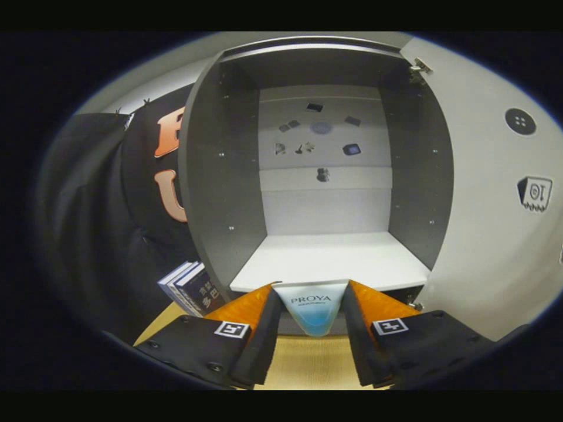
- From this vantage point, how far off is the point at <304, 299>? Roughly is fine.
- About 13 centimetres from the camera.
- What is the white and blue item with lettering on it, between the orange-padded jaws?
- A PROYA tube
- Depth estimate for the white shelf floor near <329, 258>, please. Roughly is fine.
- The camera is 40 centimetres from the white shelf floor near <329, 258>.
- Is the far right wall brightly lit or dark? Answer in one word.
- Bright
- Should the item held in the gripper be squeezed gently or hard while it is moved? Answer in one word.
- Gently
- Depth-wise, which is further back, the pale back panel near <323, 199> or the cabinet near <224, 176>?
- The pale back panel is further.
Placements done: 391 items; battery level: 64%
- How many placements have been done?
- 391 items
